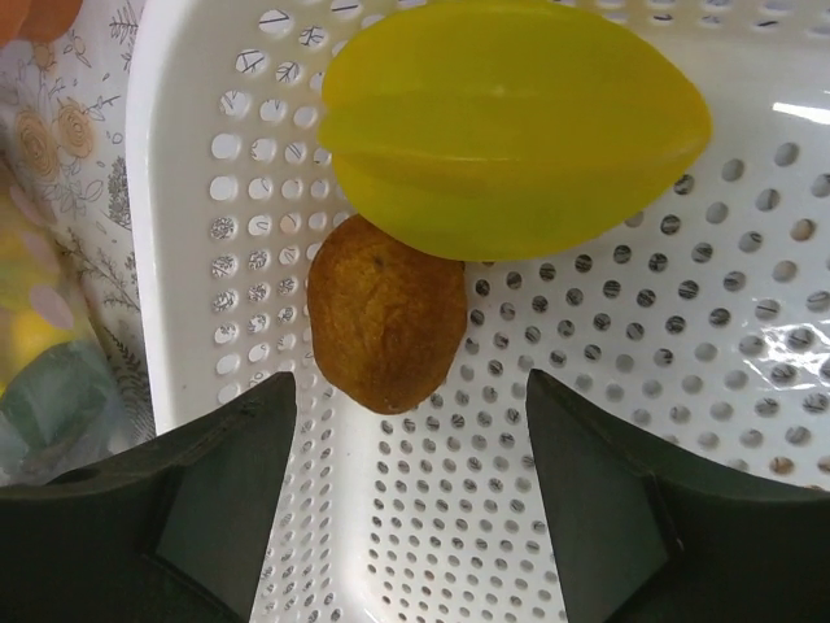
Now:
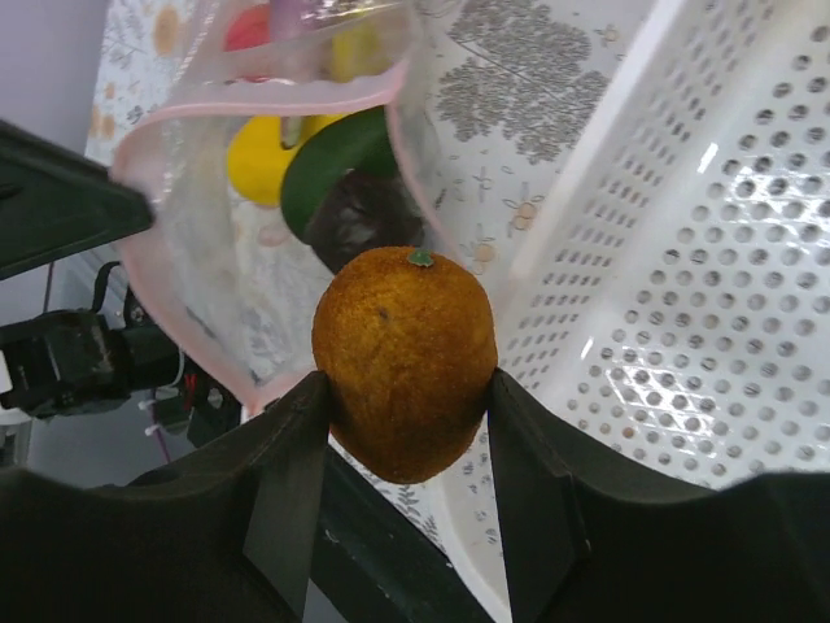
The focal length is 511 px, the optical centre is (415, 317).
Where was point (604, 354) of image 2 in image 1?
[375, 522]
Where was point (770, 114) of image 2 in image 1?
hidden
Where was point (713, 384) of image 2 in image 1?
[473, 541]
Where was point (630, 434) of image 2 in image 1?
[428, 590]
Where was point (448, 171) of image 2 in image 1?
hidden
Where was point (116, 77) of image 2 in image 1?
out of view
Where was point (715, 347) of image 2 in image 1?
[459, 507]
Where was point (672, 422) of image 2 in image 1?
[456, 577]
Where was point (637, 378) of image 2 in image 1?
[410, 541]
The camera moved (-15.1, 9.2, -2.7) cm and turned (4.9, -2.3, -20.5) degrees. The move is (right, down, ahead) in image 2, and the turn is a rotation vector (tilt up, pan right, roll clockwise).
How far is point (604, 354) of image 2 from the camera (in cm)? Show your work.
Match in image 1: (375, 522)
Lens distortion: small
Corrected for the turn = (375, 522) rotated by (-4.9, 2.3, 20.5) degrees = (315, 548)
Disparity in x = 315 − 604 = -289 px
Pixels from centre = 315 − 415 = -100 px
Depth = (focal length × move right − pixels from centre × move ahead) ÷ disparity = (511 × (-15.1) − (-100) × (-2.7)) ÷ (-289) = (-7716.1 − 270) ÷ (-289) = -7986.1 ÷ (-289) = 27.6 cm
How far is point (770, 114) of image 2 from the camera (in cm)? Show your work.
Match in image 1: hidden, so can't triangulate
Depth by eye ≈ 22.4 cm
